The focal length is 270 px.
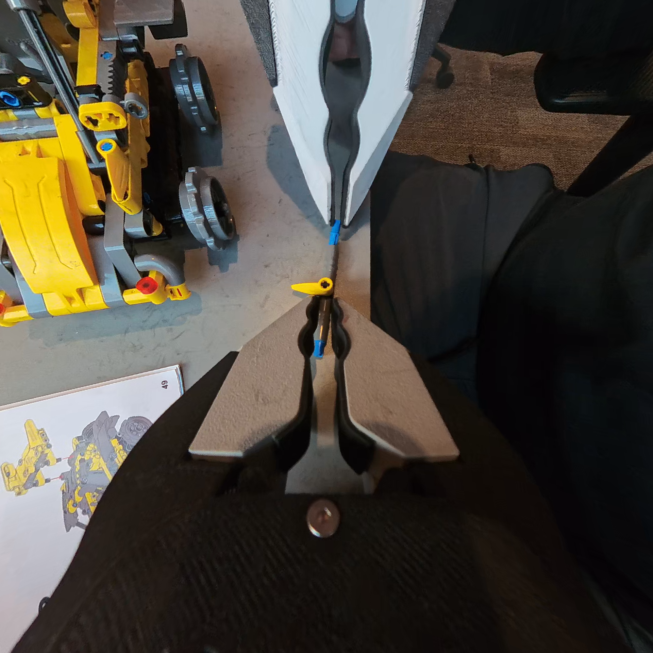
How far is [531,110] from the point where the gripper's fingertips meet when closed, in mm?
1492

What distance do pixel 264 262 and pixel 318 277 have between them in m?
0.03

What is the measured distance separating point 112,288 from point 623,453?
276 millimetres

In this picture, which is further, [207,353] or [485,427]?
[207,353]

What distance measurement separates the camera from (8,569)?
0.12 m

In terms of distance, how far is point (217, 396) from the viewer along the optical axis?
7.9 centimetres

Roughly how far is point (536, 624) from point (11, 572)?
0.630 ft

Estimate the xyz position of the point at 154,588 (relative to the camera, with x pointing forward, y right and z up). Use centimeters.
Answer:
(4.2, -2.6, -4.0)

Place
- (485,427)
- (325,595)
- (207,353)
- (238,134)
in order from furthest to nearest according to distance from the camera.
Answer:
(238,134) > (207,353) > (485,427) > (325,595)

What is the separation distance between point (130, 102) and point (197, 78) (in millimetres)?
66

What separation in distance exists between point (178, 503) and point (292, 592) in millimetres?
28

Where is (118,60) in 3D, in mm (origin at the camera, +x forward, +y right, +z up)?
(121, -92, 118)

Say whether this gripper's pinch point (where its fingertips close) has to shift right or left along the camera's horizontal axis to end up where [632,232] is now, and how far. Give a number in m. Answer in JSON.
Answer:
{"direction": "right", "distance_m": 0.180}

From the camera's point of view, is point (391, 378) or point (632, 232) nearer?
point (391, 378)

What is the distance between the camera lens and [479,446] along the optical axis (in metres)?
0.07

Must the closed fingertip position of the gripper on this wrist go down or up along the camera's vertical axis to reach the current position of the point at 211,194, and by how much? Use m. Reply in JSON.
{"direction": "up", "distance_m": 0.048}

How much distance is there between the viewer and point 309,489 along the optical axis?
132mm

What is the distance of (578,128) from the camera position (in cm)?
107.0

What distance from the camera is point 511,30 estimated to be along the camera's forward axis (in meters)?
0.23

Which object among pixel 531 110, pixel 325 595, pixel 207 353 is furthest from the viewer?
pixel 531 110

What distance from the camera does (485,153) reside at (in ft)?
3.37

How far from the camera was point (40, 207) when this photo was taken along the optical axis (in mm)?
108

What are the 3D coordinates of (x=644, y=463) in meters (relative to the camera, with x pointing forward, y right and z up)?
(0.145, 0.168, -0.072)

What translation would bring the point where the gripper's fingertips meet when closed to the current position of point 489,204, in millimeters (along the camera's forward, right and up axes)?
(123, 164, 108)

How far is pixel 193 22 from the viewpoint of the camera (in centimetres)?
20.1

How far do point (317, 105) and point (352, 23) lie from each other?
0.203ft
